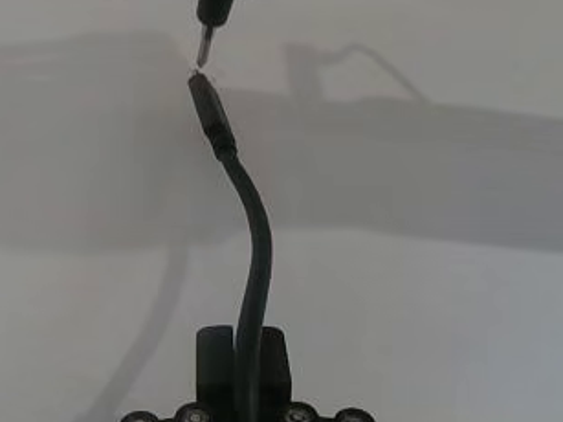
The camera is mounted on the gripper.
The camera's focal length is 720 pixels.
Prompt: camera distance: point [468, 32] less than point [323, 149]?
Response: No.

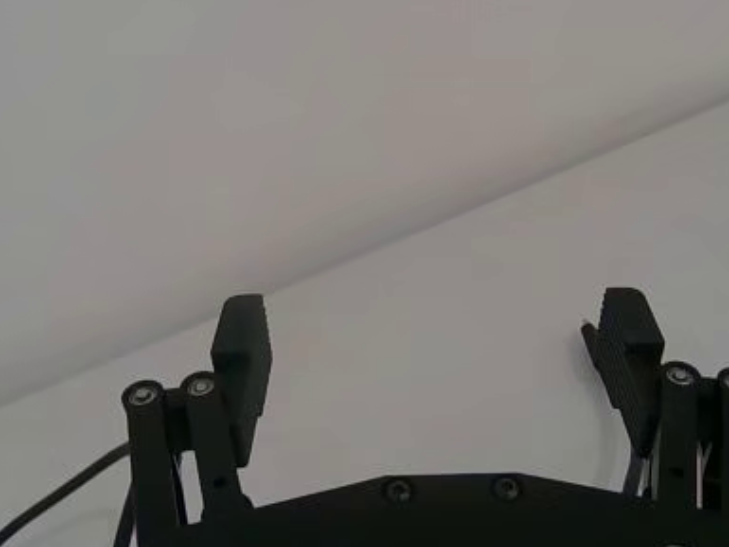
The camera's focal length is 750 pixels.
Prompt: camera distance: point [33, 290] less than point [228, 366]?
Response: No.

